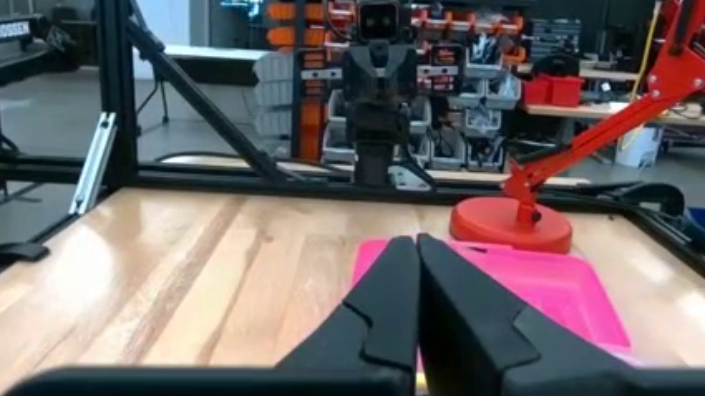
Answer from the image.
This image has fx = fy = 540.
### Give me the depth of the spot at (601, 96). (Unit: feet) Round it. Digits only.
8

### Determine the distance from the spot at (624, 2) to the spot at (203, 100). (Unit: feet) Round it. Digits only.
14

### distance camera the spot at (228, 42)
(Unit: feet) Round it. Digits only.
16

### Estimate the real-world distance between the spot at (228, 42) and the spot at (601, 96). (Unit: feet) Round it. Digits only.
11

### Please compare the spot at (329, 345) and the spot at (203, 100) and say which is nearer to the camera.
spot at (329, 345)

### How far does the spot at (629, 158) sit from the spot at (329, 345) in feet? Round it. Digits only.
12

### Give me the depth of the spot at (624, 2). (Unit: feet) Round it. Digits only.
13

